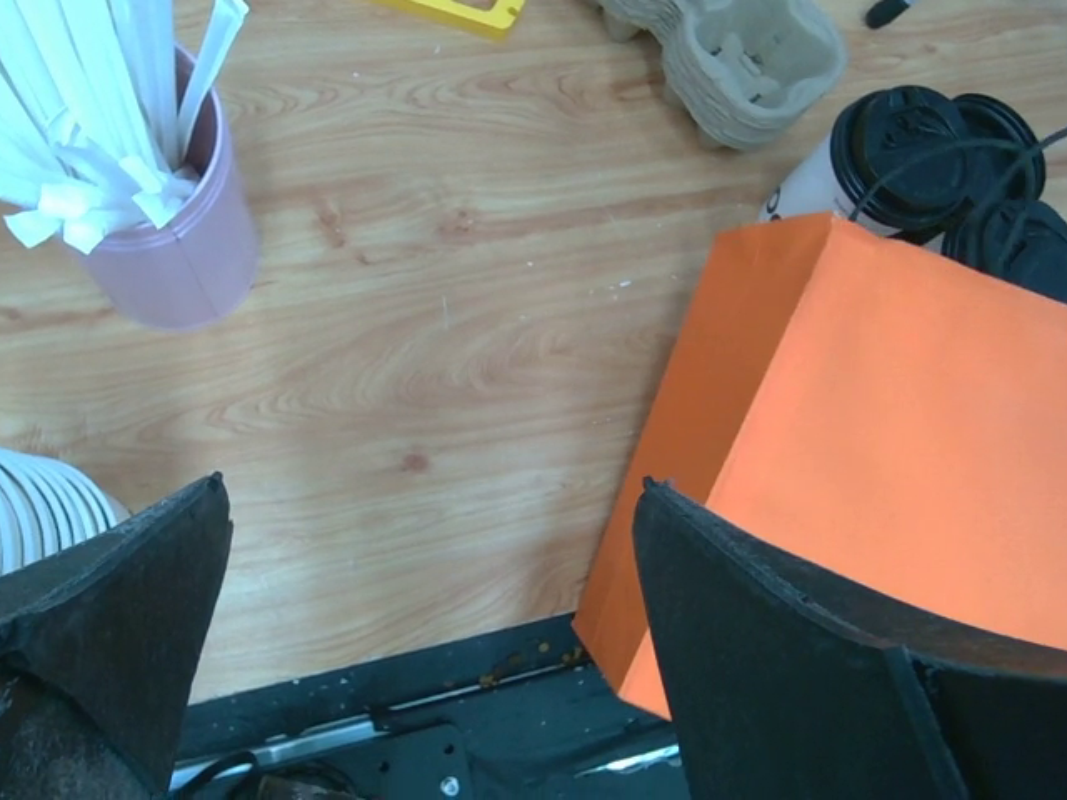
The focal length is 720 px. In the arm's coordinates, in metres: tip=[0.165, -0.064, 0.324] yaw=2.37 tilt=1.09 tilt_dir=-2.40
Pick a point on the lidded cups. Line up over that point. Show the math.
Lidded cups: at (912, 159)
Where the gripper would land: (370, 531)
Gap right in the image ~ 0.309 m
Gap up in the image ~ 0.219 m
Image right, in the arm's axes = (cos(yaw), sin(yaw)) = (cos(2.37), sin(2.37)) = (-0.717, 0.697)
Image up, in the arm's axes = (-sin(yaw), cos(yaw)) = (-0.697, -0.717)
Move = gap right * image right + gap up * image up = 0.309 * (-0.717, 0.697) + 0.219 * (-0.697, -0.717) = (-0.374, 0.058) m
New position = tip + move = (0.165, -0.064) + (-0.374, 0.058) = (-0.209, -0.006) m
Length of the move = sqrt((-0.374)**2 + 0.058**2) = 0.378 m
Already lined up (within 0.02 m)? 0.378 >= 0.02, so no
